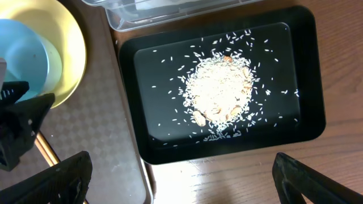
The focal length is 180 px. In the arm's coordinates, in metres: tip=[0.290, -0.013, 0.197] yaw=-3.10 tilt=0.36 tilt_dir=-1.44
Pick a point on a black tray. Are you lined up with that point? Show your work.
Black tray: pixel (307, 136)
Spot straight below the gripper: (184, 114)
Error right in the image: about 0.183 m
Error up in the image: about -0.029 m
Image right, in the arm's axes = (cos(yaw), sin(yaw)) = (cos(-3.10), sin(-3.10)) = (-0.999, -0.042)
Image up, in the arm's axes = (-sin(yaw), cos(yaw)) = (0.042, -0.999)
Move = error right * image right + error up * image up = 0.183 * (-0.999, -0.042) + (-0.029) * (0.042, -0.999) = (-0.184, 0.021) m
Target = tip + move = (0.290, -0.013) + (-0.184, 0.021) = (0.106, 0.008) m
Distance to move = sqrt((-0.184)^2 + 0.021^2) = 0.185 m
Lined up (within 0.02 m)? 0.185 >= 0.02, so no
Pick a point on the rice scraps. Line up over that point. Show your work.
Rice scraps: pixel (218, 92)
Spot straight below the gripper: (184, 114)
Error right in the image: about 0.054 m
Error up in the image: about 0.034 m
Image right, in the arm's axes = (cos(yaw), sin(yaw)) = (cos(-3.10), sin(-3.10)) = (-0.999, -0.042)
Image up, in the arm's axes = (-sin(yaw), cos(yaw)) = (0.042, -0.999)
Move = error right * image right + error up * image up = 0.054 * (-0.999, -0.042) + 0.034 * (0.042, -0.999) = (-0.053, -0.036) m
Target = tip + move = (0.290, -0.013) + (-0.053, -0.036) = (0.237, -0.049) m
Distance to move = sqrt((-0.053)^2 + (-0.036)^2) = 0.064 m
Lined up already (within 0.02 m)? 0.064 >= 0.02, so no
